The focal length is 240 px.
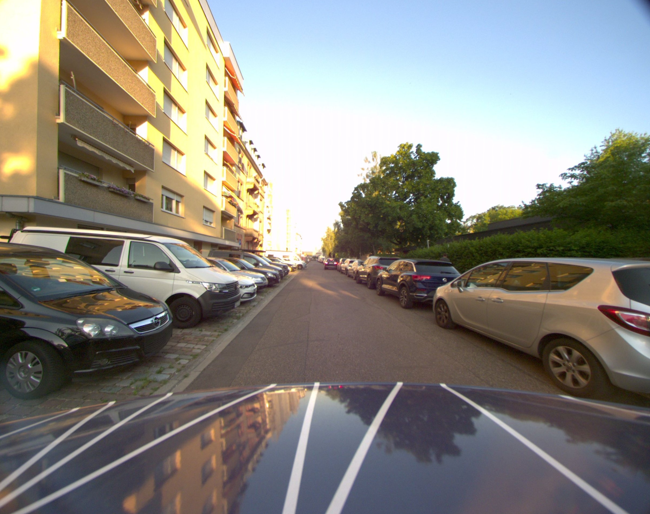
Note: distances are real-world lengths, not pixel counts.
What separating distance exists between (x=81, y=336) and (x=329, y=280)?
1573cm

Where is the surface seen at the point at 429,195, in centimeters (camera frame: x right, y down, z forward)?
(1038, -607, 2482)

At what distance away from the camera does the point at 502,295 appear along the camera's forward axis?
393cm

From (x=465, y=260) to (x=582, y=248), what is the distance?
5092 mm

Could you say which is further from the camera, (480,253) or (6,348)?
(480,253)

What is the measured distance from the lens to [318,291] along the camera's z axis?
12.2 meters

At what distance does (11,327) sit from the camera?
2.41m

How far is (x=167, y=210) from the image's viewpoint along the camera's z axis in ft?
48.3

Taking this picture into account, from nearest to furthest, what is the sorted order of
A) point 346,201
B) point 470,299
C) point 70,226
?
point 470,299 < point 70,226 < point 346,201

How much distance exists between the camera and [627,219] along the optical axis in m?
9.25

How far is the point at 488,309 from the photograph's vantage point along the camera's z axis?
4.03 meters

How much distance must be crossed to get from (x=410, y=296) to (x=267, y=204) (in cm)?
3926

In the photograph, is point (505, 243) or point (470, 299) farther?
point (505, 243)

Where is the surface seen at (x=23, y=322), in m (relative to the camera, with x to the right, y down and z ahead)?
(-3.22, 0.70, 2.50)

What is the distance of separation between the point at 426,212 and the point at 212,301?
18.3 metres

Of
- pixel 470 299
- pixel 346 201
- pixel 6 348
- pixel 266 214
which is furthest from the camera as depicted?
pixel 266 214

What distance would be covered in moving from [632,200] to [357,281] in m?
11.9

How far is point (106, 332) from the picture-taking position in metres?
2.86

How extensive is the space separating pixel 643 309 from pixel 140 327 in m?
5.60

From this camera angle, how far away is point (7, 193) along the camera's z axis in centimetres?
716

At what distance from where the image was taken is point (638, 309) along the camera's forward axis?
248cm

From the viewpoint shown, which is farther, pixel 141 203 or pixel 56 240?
pixel 141 203

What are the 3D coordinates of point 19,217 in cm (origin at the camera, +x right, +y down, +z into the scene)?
(-859, -109, 662)
